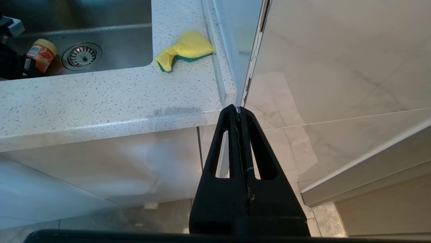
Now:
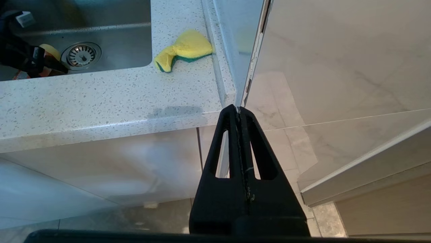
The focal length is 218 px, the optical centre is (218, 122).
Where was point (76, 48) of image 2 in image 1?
[77, 49]
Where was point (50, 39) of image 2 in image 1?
[51, 39]
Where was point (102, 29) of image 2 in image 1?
[103, 30]
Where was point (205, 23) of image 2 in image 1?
[206, 23]
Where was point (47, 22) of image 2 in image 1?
[49, 23]
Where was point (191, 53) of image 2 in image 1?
[191, 53]
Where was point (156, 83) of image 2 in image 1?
[156, 82]
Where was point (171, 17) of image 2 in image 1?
[172, 17]
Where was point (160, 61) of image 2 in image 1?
[161, 60]
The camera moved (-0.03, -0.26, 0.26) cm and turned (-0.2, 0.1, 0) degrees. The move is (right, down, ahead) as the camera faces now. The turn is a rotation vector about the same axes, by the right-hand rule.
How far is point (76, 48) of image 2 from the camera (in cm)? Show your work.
In image 1: (77, 49)
Lens distortion: small
Without the rotation = (77, 49) rotated by (0.2, -0.1, 0) degrees = (76, 48)
Shift in x = 76 - 76 = 0 px, too small to triangulate
Depth ~ 66.1 cm
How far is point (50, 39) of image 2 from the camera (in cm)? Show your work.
In image 1: (51, 39)
Lens distortion: small
Without the rotation = (51, 39) rotated by (0.2, -0.1, 0) degrees = (50, 38)
Shift in y = 38 - 39 = -1 px, too small to triangulate
Depth ~ 67.5 cm
